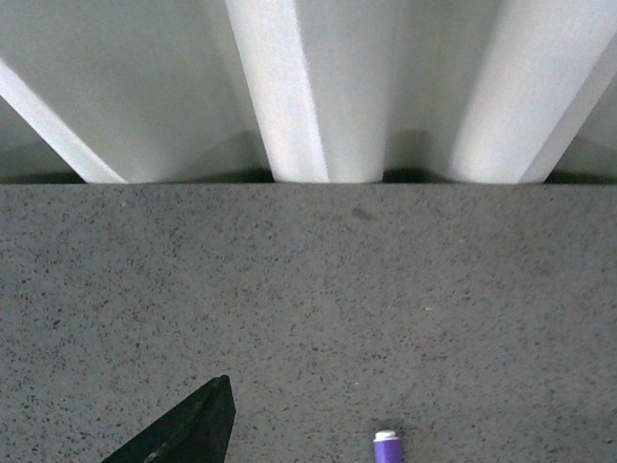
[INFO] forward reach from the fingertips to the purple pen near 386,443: 13.2 cm
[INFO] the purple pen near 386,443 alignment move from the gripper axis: left by 0.5 cm, down by 15.4 cm
